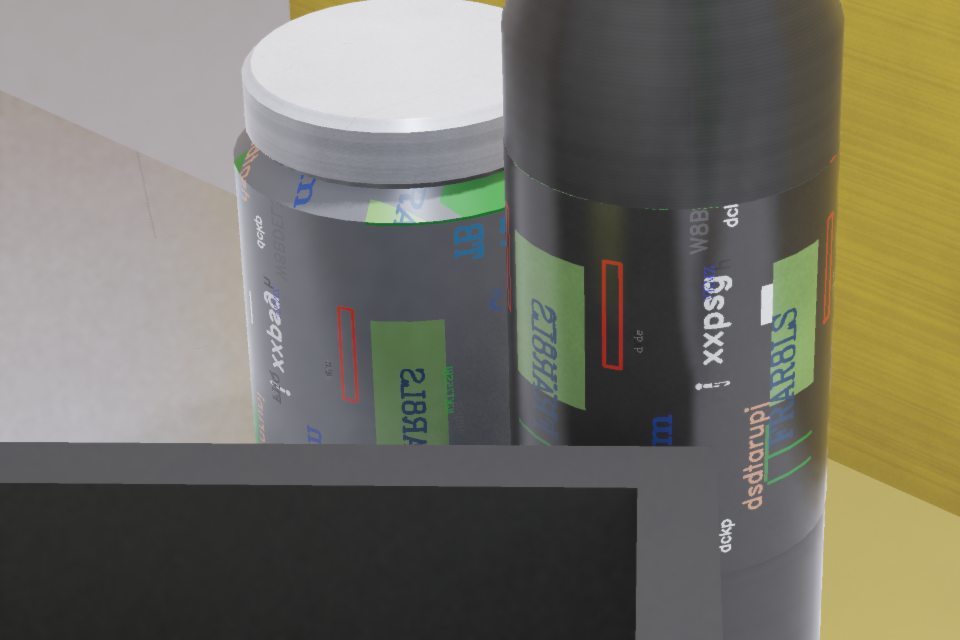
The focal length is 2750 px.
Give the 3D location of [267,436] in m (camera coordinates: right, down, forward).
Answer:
(-0.045, 0.025, 0.581)

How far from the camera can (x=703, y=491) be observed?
46.3 centimetres

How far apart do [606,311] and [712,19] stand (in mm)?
57

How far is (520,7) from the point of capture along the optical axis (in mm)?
472

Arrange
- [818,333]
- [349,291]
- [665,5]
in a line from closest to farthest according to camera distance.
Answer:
[665,5], [818,333], [349,291]

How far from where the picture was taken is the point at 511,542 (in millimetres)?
471

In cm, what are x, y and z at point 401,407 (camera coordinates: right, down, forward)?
(-1.6, 1.8, 55.6)

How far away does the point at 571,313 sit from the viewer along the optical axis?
1.587 feet

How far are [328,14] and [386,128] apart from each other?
0.185 ft

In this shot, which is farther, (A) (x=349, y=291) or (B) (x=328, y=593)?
(A) (x=349, y=291)

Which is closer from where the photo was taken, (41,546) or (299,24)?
(41,546)

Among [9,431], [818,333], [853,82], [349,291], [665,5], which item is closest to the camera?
[665,5]

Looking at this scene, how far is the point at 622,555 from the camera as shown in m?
0.471

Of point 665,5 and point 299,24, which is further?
point 299,24

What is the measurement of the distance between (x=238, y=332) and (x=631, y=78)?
0.771 feet

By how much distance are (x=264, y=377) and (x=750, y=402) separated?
12.6 cm

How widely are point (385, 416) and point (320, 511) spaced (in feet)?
0.288

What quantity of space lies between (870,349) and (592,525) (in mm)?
509

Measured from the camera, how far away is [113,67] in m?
2.996

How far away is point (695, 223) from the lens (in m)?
0.468

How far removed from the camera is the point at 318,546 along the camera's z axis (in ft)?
1.555

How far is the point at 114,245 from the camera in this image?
71.5cm

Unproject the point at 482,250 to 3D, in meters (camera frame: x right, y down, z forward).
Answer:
(0.000, -0.014, 0.542)
